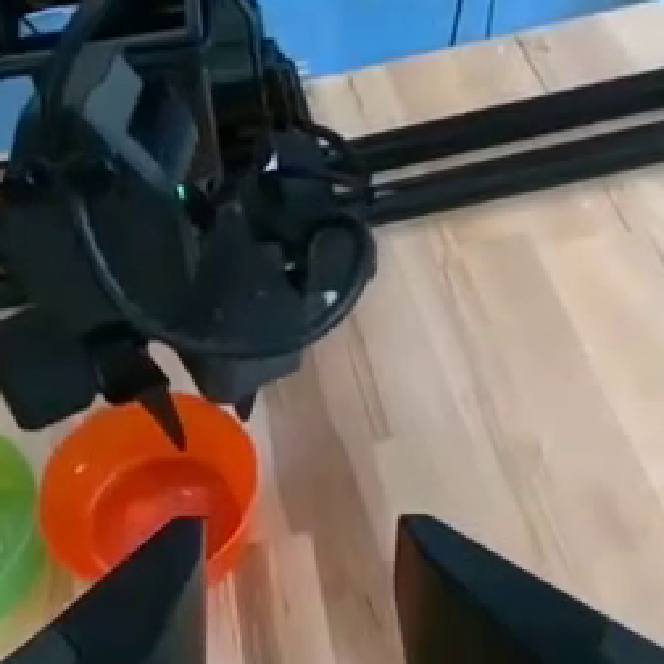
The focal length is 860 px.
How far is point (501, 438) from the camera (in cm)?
47.0
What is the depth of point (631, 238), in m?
0.54
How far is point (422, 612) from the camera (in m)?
0.09
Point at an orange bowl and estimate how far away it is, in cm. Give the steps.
Position in the image: (148, 488)
Edges: (40, 487), (256, 487)
Span in the image = 256 − 40 = 216 px
True span ≈ 11.7 cm
Depth = focal length × true span ÷ span in the image = 860 × 11.7 ÷ 216 = 46.6 cm
